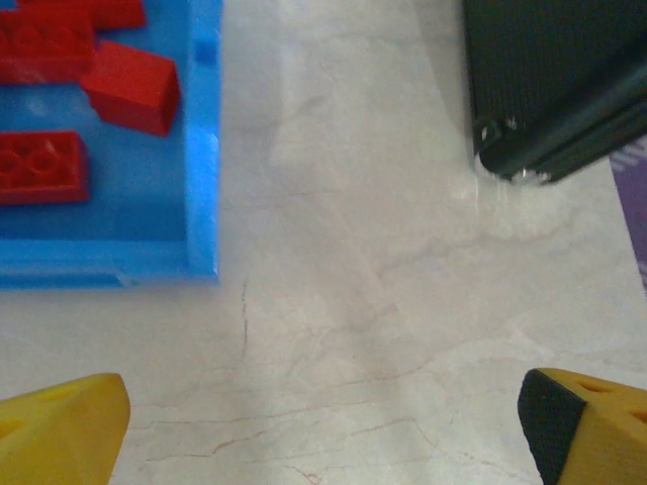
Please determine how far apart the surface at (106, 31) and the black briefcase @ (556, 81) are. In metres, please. 0.266 meters
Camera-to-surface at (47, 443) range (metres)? 0.067 meters
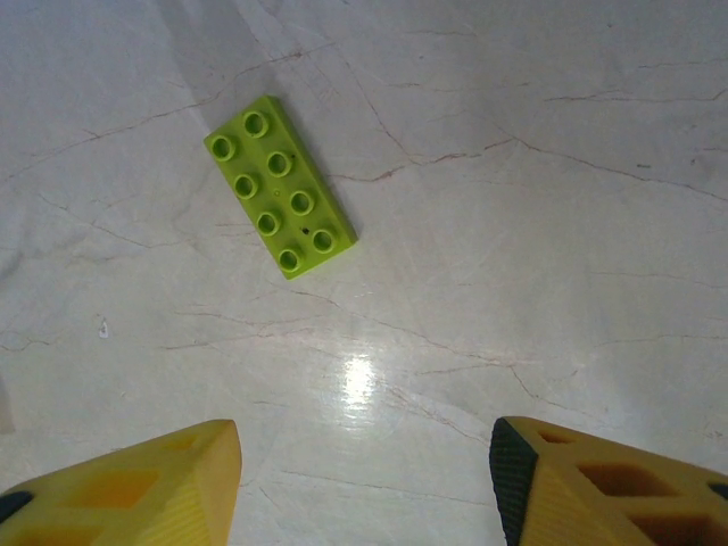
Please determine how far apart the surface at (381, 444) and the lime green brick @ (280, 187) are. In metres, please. 0.121 meters
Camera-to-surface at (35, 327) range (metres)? 0.229 meters
